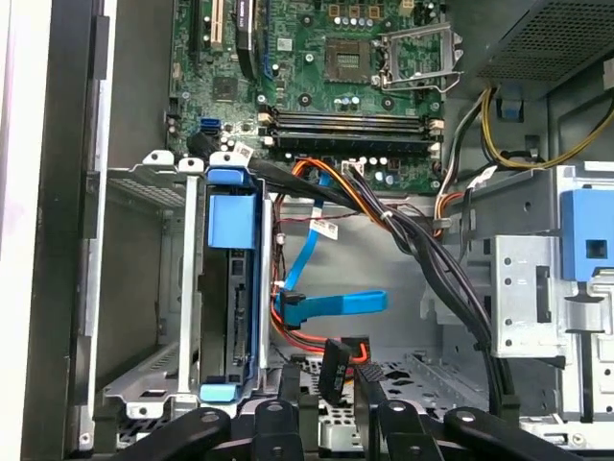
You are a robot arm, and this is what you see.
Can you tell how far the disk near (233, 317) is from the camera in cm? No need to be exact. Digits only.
19
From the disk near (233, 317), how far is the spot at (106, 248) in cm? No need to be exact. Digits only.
10
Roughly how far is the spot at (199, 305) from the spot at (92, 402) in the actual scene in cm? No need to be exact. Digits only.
6
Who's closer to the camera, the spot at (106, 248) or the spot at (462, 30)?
spot at (106, 248)
